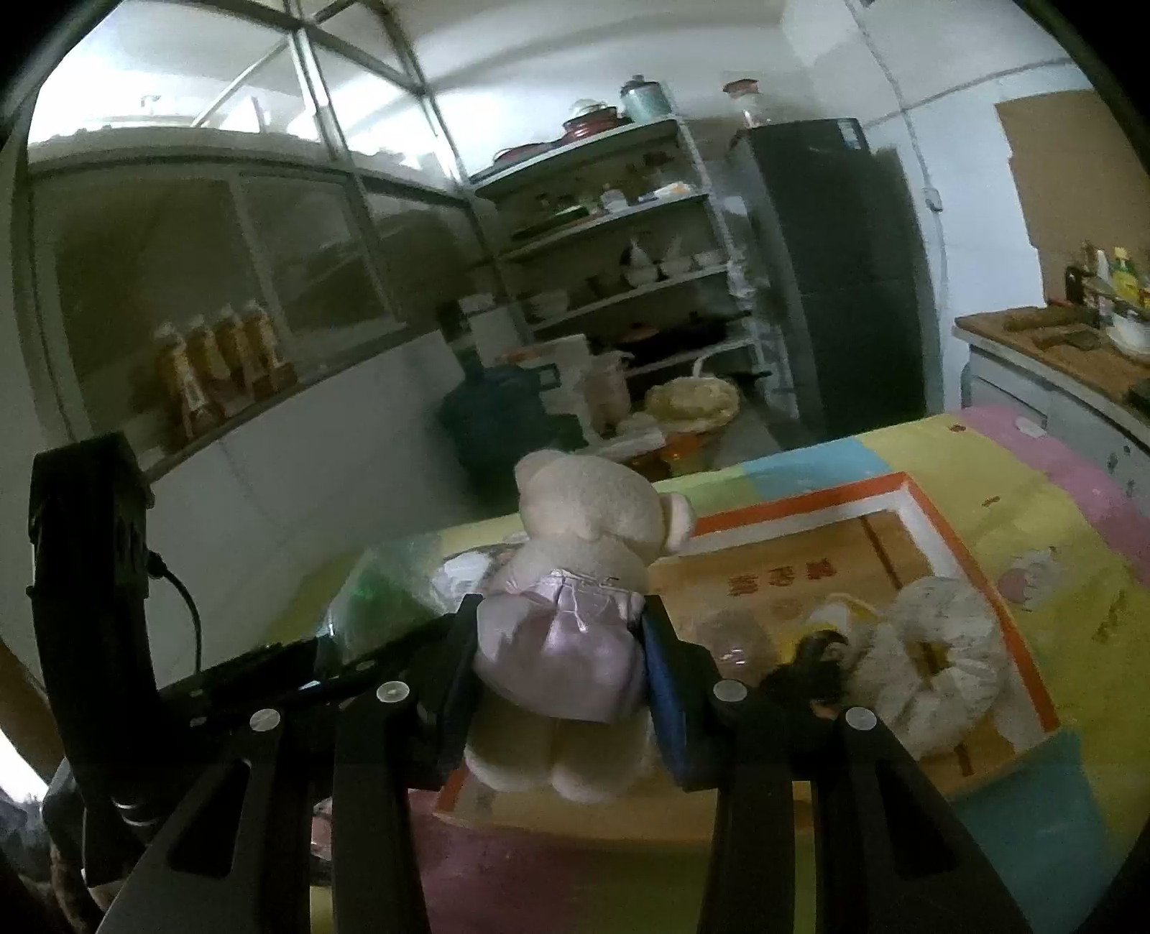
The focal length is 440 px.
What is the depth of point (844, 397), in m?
1.63
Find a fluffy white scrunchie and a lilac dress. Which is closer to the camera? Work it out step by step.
Fluffy white scrunchie: pixel (928, 654), depth ~ 16.7 cm
Lilac dress: pixel (576, 611), depth ~ 10.3 cm
Comparison: 10.3 < 16.7
Closer: lilac dress
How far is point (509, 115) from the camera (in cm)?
167.4
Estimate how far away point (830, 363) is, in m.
1.57
